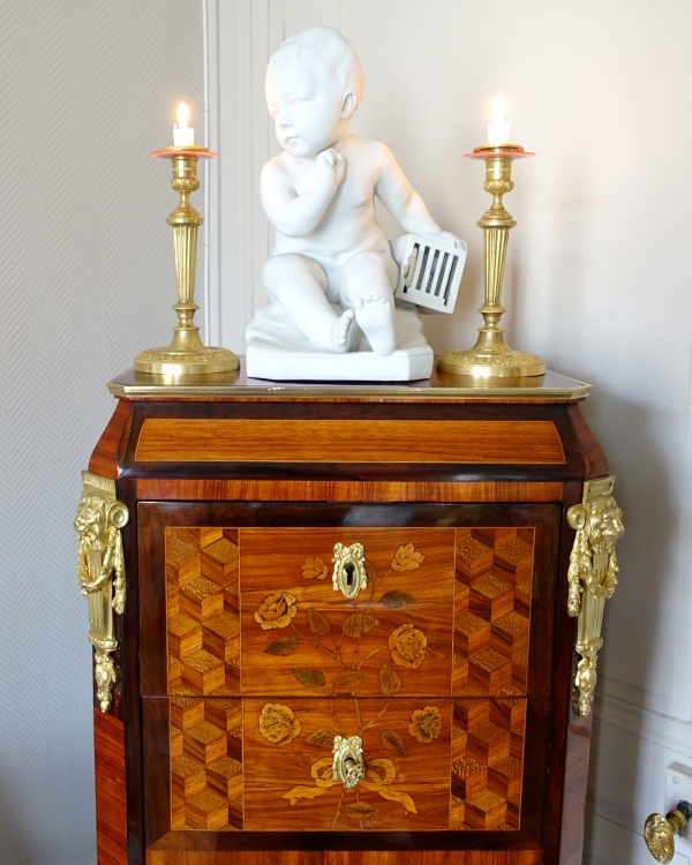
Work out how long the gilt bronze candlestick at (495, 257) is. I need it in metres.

0.29m

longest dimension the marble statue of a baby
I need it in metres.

0.39m

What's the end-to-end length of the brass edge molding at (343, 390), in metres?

0.55m

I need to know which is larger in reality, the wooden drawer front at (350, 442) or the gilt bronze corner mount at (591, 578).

the wooden drawer front

